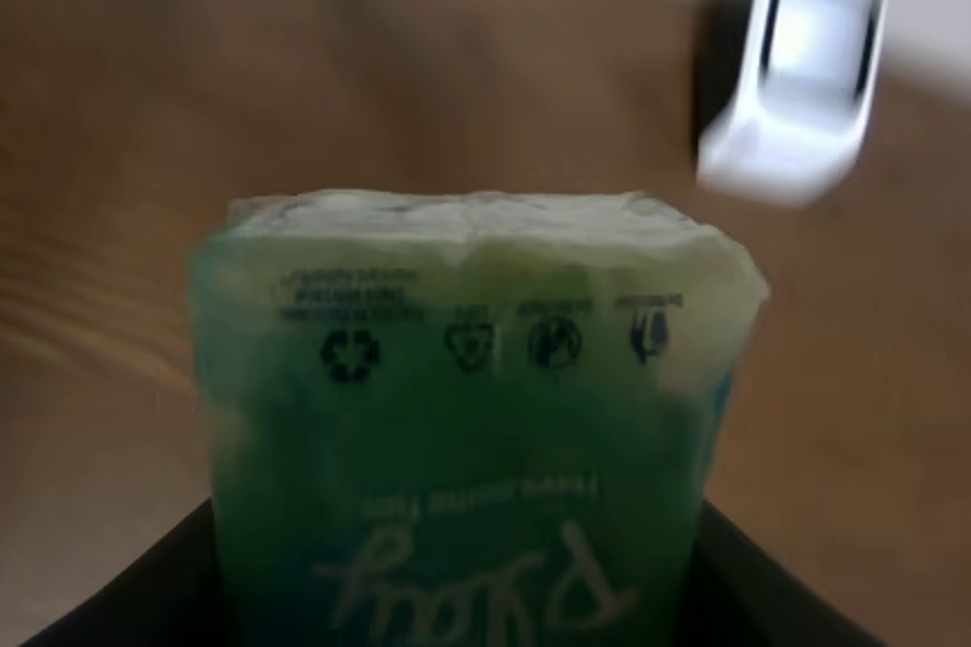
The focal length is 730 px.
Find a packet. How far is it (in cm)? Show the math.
Location: (469, 350)
Opposite edges: (211, 417), (718, 421)
Size in the image = √((718 - 211)² + (421 - 417)²) = 507 px
Real size ≈ 4.5 cm
Distance from the camera = focal length · real size / size in the image = 730 · 4.5 / 507 = 6.5 cm
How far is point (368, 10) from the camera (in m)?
0.440
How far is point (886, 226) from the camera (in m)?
0.489
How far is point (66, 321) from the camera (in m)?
0.346
